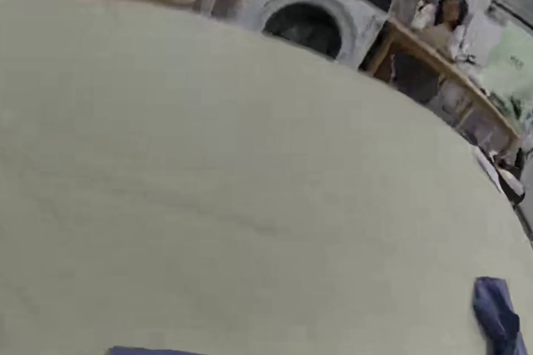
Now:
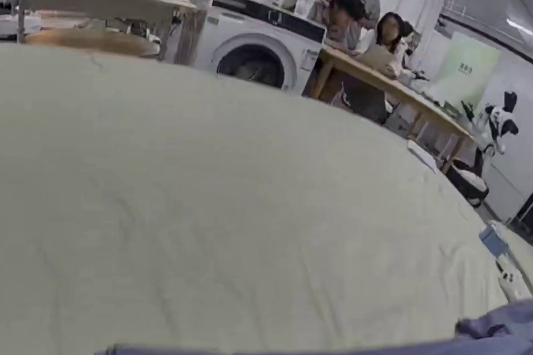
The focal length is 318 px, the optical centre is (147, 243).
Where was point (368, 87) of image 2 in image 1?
[423, 65]
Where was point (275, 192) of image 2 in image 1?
[370, 275]
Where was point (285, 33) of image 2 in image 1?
out of view
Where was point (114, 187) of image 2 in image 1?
[113, 297]
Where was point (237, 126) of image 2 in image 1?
[311, 132]
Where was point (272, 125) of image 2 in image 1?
[351, 127]
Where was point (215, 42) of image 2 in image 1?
out of view
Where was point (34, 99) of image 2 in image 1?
[4, 79]
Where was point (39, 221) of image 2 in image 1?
out of view
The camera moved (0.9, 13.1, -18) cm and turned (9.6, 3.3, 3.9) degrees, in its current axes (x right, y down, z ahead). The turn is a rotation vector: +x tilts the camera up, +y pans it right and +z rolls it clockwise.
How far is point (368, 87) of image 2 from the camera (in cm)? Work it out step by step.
Match in image 1: (423, 65)
Lens distortion: too large to triangulate
Depth ≈ 190.6 cm
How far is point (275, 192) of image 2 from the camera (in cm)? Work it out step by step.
Match in image 1: (370, 275)
Lens distortion: too large to triangulate
Depth ≈ 43.0 cm
